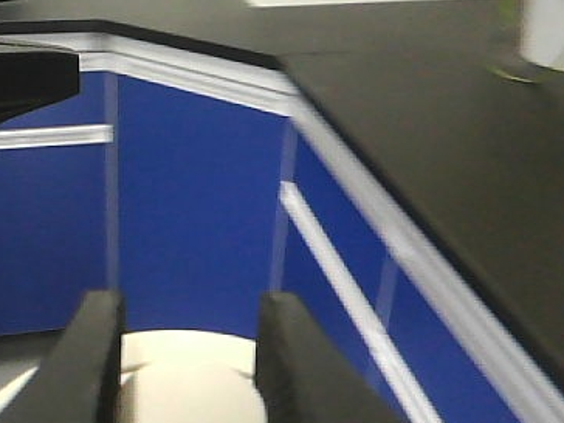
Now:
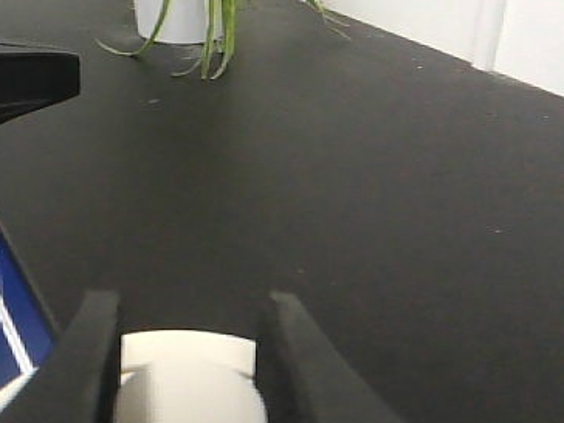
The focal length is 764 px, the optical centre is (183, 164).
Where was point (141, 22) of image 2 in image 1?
[542, 46]
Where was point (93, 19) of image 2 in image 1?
[469, 37]
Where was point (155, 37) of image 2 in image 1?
[558, 65]
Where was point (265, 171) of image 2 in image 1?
out of view
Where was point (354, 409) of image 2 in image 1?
on the gripper
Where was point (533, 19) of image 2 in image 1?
out of view
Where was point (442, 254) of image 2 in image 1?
out of view
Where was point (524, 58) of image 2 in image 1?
out of view
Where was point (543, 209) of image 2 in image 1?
out of view
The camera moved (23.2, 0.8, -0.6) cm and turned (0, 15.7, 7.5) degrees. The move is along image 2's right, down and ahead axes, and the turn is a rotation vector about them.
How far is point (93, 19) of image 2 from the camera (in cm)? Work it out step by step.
Same point in image 1: (469, 37)
Lens distortion: small
Corrected for the turn = (469, 37) rotated by (0, -15.7, -7.5) degrees = (231, 23)
Disparity in x = 231 - 93 = 138 px
Pixels from centre = 231 - 183 = 48 px
Depth = (focal length * move right - pixels from centre * move ahead) / disparity = (764 * 23.2 - 48 * (-0.6)) / 138 = (17724.8 - (-28.8)) / 138 = 17753.6 / 138 = 128.6 cm
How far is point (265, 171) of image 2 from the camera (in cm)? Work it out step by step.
Same point in image 1: out of view, so can't triangulate
Depth by eye ~ 79.6 cm
